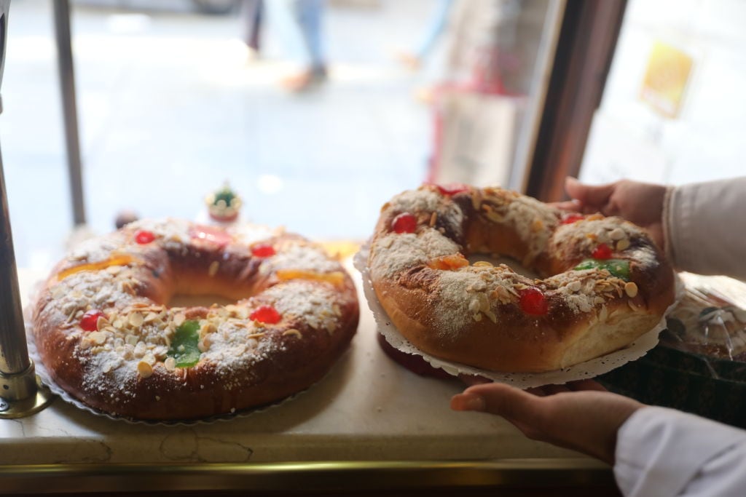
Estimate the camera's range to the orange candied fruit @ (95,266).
About 989 millimetres.

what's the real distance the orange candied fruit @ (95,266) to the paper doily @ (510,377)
About 406 millimetres.

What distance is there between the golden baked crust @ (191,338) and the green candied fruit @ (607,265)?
About 390 millimetres.

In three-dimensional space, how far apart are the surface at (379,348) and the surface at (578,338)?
About 201 millimetres.

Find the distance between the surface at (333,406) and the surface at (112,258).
About 262 millimetres.

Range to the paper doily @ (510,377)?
About 908 millimetres.

